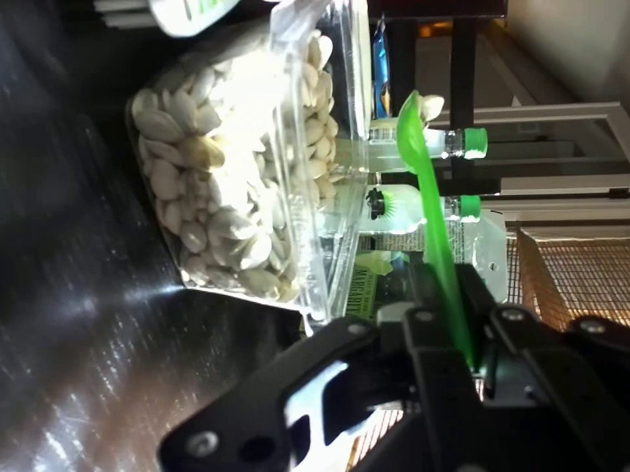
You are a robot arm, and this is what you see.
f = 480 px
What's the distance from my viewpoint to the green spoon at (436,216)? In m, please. Approximately 0.171 metres.
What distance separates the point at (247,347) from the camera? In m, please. Approximately 0.302 metres.
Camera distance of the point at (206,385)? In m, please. Approximately 0.247 metres.
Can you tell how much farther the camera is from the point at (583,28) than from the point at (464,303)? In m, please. Approximately 3.084 metres.
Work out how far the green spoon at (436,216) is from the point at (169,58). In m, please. Approximately 0.133 metres.
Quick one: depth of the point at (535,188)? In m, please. Approximately 2.421 metres.
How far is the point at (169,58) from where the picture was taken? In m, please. Approximately 0.213 metres.
